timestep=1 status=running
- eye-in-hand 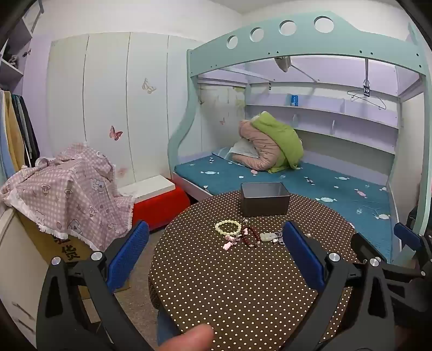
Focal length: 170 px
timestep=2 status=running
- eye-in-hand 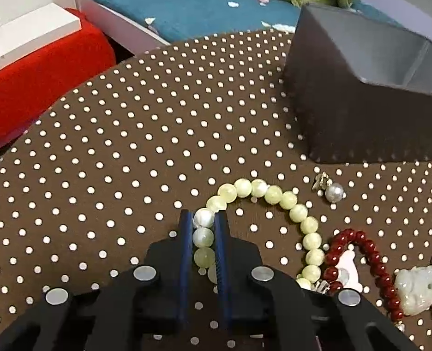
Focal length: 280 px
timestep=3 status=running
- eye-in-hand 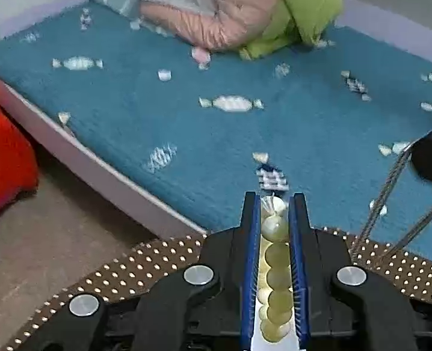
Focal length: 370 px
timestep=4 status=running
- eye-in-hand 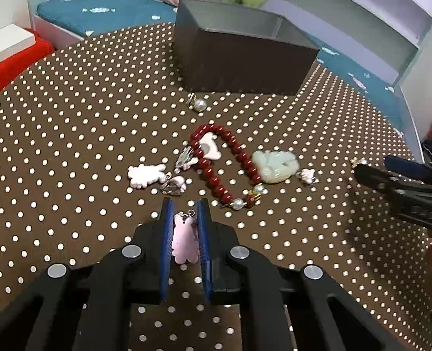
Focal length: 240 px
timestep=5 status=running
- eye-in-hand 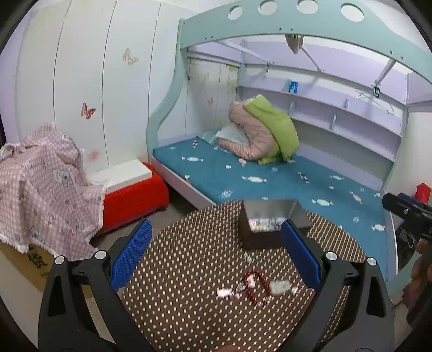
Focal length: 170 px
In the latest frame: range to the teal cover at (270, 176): 118.3 cm
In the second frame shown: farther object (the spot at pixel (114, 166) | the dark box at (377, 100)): The spot at pixel (114, 166)
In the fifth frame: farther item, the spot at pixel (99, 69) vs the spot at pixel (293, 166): The spot at pixel (293, 166)
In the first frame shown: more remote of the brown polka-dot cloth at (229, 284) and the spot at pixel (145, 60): The spot at pixel (145, 60)
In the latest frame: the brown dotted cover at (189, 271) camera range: 26.6 cm
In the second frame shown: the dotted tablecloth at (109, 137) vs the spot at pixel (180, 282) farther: The dotted tablecloth at (109, 137)
